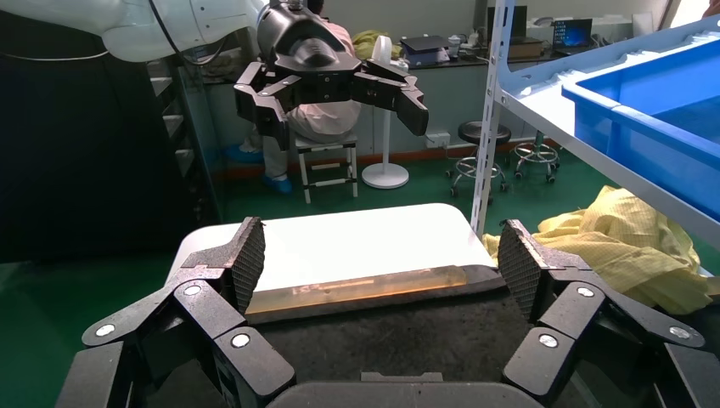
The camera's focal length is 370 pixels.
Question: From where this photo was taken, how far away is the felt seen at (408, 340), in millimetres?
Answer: 499mm

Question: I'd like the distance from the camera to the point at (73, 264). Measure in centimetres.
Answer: 203.3cm

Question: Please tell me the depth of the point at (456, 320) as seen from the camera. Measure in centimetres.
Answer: 52.5cm

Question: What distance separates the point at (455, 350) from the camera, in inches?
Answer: 19.1in

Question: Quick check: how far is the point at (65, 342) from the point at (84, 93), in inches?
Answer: 42.4in

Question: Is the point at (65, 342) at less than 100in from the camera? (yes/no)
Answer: yes

